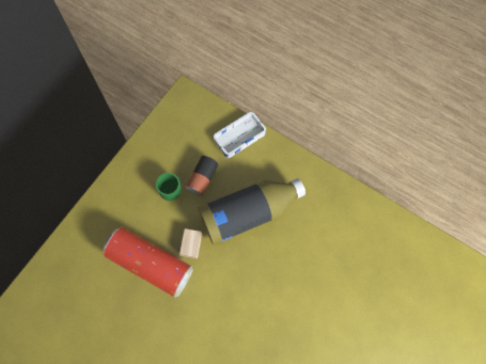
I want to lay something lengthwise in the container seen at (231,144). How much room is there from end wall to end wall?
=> 80 mm.
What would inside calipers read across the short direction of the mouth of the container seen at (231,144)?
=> 40 mm.
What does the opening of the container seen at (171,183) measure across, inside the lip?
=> 34 mm.
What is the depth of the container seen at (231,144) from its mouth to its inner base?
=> 13 mm.
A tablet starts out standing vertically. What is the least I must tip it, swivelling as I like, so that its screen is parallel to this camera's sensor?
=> 72 deg.
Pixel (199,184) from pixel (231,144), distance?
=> 103 mm.
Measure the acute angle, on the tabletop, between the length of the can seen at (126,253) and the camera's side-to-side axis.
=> 27 deg.
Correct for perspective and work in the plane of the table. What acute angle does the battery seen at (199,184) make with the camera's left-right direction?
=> 66 deg.
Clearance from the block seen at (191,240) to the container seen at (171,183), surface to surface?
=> 56 mm.
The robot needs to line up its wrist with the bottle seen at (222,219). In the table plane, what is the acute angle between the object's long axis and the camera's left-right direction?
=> 24 deg.
